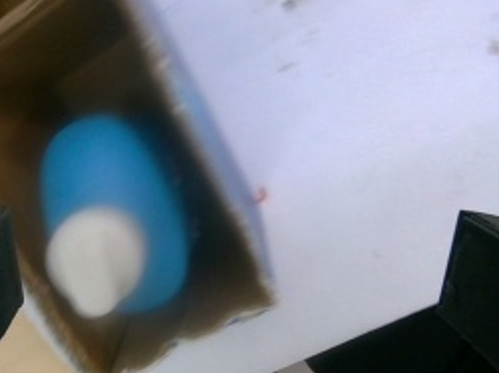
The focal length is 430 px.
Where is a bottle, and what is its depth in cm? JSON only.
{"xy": [118, 225], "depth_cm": 14.4}
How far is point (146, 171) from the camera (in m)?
0.173
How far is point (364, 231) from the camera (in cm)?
33.3
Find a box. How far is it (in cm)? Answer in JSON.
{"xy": [12, 50], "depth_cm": 18.5}
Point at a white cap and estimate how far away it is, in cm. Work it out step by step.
Pixel: (98, 243)
Endpoints: (62, 223), (130, 290)
Span in the image = √((130 − 62)² + (290 − 223)²) = 95 px
Actual span ≈ 3.2 cm
Depth = focal length × actual span ÷ span in the image = 430 × 3.2 ÷ 95 = 14.5 cm
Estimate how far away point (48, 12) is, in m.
0.167
